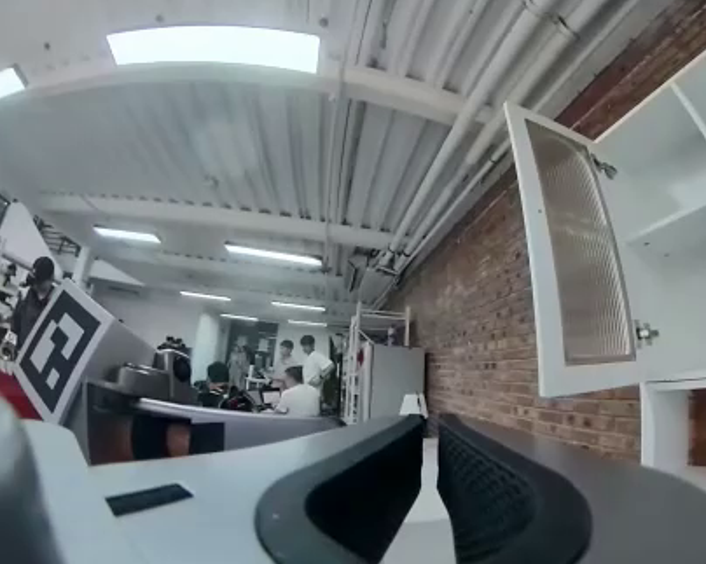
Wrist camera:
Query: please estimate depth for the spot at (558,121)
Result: About 94.1 cm from the camera.
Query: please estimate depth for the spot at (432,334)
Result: About 234.6 cm from the camera.
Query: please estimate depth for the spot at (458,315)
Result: About 186.6 cm from the camera.
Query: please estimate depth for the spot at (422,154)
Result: About 191.9 cm from the camera.
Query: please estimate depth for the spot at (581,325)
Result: About 32.2 cm from the camera.
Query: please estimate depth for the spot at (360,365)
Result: About 249.7 cm from the camera.
